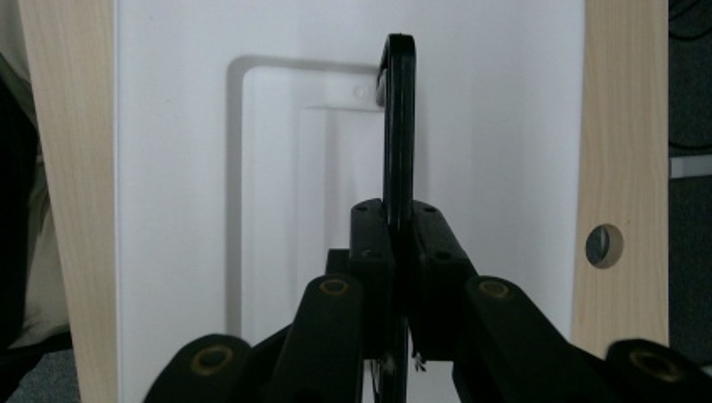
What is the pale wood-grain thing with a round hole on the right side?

A table or desk top

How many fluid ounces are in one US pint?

16 fluid ounces

Not the pixel distance, the real one: how far is the spot at (398, 118) from point (623, 32) (inches)? Reply in plain English.

About 16.7 inches.

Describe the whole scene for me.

A black gripper is holding a slim, upright-looking black object over a large white surface with a recessed, rounded outline. The white piece rests on a light wood-grain tabletop that has a round hole on the right. Dark floor and some cables can be seen at the edges.

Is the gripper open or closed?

The gripper is closed on a slim black object.

Need depth of point (450, 264) from the camera. (Unit: inches) Reply in plain English.

The camera is 3.0 inches from point (450, 264).

For this image, determine the depth of the spot at (398, 118). (Unit: inches) Reply in plain English.

Somewhere near 3.6 inches.

